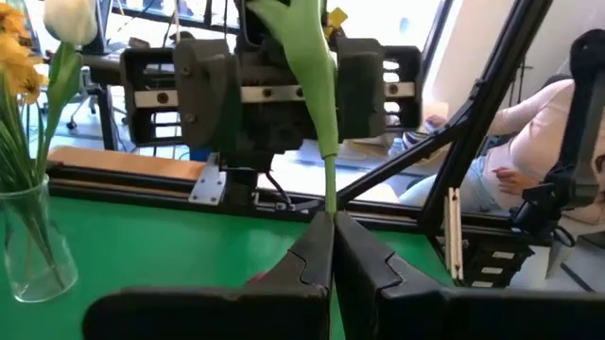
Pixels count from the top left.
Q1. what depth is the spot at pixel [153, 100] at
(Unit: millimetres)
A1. Roughly 166 mm.

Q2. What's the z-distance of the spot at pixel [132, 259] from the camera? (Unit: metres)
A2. It's roughly 0.416 m from the lens.

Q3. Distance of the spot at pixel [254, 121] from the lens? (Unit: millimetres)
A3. 176 mm from the camera.

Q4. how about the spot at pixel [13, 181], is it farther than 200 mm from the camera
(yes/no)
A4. Yes.

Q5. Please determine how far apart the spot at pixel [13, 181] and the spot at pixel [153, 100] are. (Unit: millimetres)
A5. I'd say 227 mm.

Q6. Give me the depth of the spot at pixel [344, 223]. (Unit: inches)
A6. 3.6 in, roughly.

